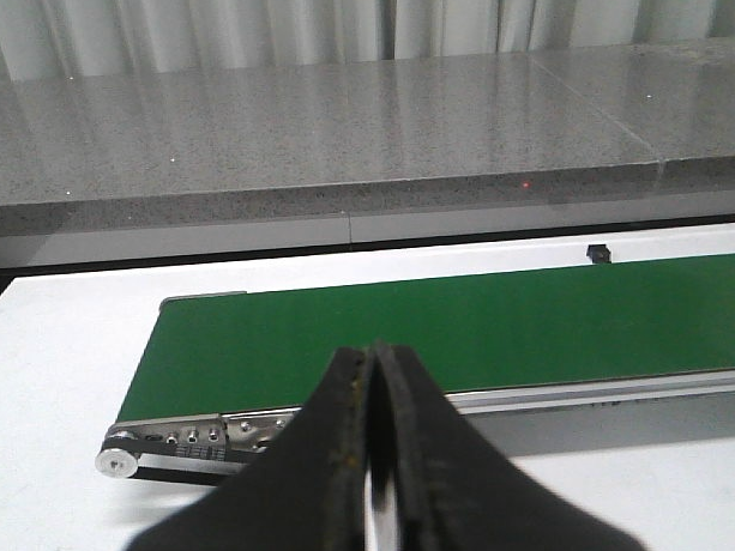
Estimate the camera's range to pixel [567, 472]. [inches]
Around 17.7 inches
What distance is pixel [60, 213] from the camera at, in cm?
Around 69.2 centimeters
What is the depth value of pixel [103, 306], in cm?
Around 67.0 centimeters
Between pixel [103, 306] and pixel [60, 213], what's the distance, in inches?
Around 4.9 inches
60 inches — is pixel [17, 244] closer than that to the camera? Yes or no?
Yes
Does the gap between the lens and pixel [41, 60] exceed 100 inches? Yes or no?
No
